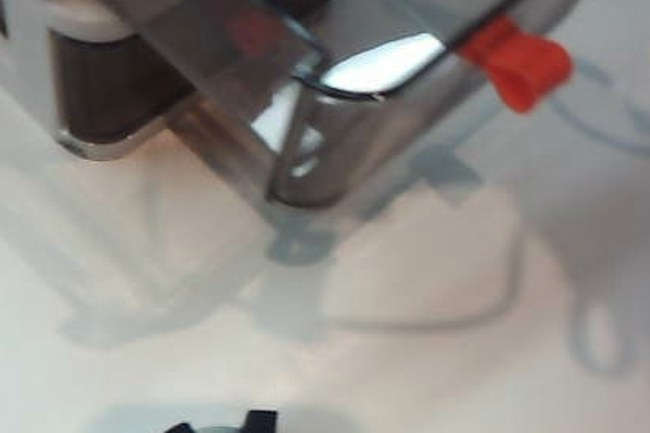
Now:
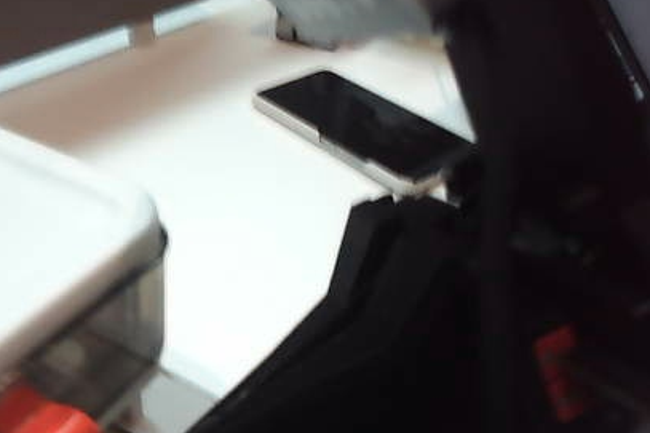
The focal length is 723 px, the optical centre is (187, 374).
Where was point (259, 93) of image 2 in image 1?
out of view
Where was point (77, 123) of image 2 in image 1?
out of view
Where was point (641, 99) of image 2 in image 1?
moved
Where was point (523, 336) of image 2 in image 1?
out of view
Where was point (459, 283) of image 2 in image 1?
out of view
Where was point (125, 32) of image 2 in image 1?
out of view
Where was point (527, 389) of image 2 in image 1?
out of view
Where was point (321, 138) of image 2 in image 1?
out of view
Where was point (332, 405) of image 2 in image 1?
out of view
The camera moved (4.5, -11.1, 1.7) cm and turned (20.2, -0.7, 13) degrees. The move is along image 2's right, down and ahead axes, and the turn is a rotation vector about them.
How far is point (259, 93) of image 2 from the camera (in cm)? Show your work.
In image 1: out of view, so can't triangulate
Estimated depth ≈ 56.8 cm
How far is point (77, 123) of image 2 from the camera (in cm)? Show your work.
In image 1: out of view, so can't triangulate
Estimated depth ≈ 55.2 cm
